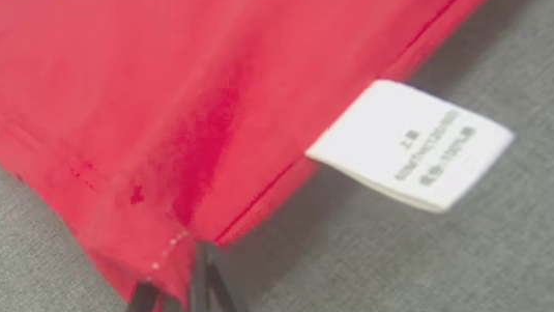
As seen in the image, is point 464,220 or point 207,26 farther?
point 207,26

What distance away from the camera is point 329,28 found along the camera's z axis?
0.572ft

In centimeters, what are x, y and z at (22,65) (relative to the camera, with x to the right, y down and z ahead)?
(-11.7, -4.2, 22.5)

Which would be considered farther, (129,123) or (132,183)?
(129,123)

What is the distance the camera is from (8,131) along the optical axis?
193 mm

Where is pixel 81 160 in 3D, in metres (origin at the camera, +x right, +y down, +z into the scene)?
(-0.068, 0.001, 0.170)

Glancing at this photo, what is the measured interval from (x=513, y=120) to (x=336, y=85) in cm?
6.4

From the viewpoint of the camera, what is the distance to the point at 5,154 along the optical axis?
0.603ft

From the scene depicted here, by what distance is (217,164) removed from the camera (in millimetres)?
156

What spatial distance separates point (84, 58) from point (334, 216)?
0.415 feet

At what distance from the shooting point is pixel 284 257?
16.1cm

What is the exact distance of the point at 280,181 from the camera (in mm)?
142

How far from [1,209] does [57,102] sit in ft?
0.164

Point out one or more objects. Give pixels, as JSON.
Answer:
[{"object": "white care label", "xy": [412, 144]}]

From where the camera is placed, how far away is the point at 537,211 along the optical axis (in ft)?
0.525

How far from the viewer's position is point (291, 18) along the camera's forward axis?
0.183 meters

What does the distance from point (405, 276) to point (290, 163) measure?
48mm

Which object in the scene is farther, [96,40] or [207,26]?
[96,40]
